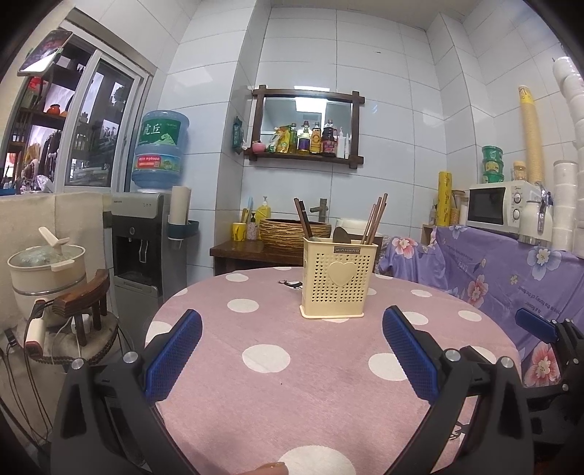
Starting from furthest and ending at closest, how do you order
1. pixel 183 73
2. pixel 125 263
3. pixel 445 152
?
pixel 445 152 > pixel 183 73 > pixel 125 263

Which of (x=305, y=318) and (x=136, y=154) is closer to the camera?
(x=305, y=318)

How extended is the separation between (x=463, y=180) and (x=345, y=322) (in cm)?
139.5

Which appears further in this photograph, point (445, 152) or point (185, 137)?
point (445, 152)

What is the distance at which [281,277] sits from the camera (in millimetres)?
688

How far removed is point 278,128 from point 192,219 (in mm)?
839

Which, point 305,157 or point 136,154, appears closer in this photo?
point 136,154

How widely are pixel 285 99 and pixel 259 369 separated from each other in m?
1.61

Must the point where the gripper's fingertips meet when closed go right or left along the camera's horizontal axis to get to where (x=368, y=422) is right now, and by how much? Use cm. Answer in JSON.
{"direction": "right", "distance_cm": 8.2}

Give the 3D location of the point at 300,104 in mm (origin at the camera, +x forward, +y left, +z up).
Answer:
(1341, -58, 978)

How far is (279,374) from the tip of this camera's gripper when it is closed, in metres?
0.19

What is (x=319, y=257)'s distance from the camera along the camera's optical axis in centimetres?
41.0

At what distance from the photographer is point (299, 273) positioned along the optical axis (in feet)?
2.48

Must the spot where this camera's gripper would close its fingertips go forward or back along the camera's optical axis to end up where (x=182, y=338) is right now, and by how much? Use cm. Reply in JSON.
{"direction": "back", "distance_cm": 4.5}

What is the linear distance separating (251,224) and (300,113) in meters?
0.85

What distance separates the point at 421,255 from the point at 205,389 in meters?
1.05

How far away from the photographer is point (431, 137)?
1301mm

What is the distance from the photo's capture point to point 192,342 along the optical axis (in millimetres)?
95

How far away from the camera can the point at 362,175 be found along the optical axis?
139.2 centimetres

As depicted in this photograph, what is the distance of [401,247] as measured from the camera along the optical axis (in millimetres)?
985

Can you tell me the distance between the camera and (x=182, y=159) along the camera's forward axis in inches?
41.16

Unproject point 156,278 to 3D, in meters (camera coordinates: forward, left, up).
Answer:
(0.875, 0.621, -0.150)

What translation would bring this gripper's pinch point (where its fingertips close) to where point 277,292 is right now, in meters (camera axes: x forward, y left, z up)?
(0.431, 0.038, -0.085)

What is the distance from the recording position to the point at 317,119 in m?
1.36

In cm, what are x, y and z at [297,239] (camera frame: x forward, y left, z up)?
(104.9, -2.4, 2.7)

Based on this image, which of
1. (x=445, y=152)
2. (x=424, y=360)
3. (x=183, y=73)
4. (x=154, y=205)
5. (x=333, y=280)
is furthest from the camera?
(x=445, y=152)

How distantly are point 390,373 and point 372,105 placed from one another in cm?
163.6
